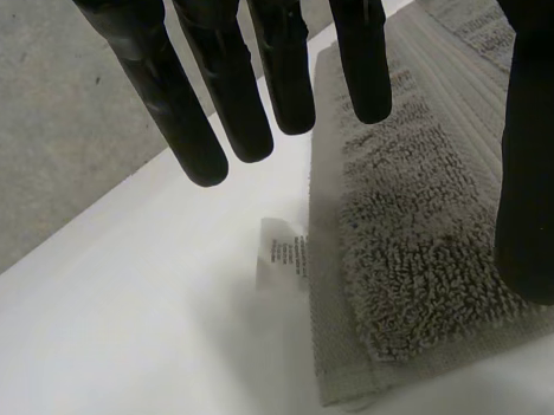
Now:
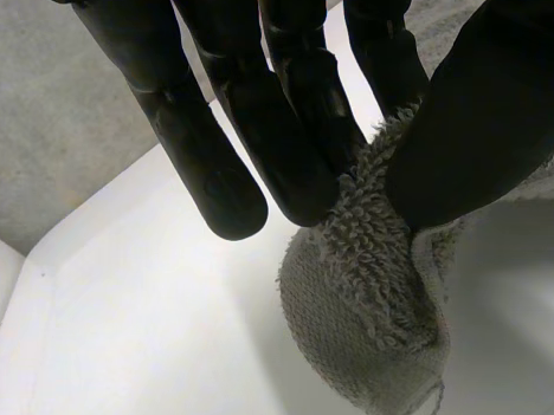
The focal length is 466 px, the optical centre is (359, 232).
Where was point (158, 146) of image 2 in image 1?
[44, 243]
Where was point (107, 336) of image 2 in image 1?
out of view
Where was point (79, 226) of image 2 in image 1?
out of view
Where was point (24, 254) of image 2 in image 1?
out of view
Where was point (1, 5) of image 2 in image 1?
out of view
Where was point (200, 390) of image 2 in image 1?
out of view
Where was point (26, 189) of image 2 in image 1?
out of view
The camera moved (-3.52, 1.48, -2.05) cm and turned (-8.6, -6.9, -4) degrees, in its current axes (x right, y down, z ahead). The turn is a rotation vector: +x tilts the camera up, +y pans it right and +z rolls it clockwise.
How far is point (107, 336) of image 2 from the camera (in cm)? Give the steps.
Match in image 1: out of view, so can't triangulate
Estimated depth ≈ 26.7 cm
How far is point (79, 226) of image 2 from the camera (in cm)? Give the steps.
Match in image 1: out of view, so can't triangulate
Estimated depth ≈ 47.1 cm
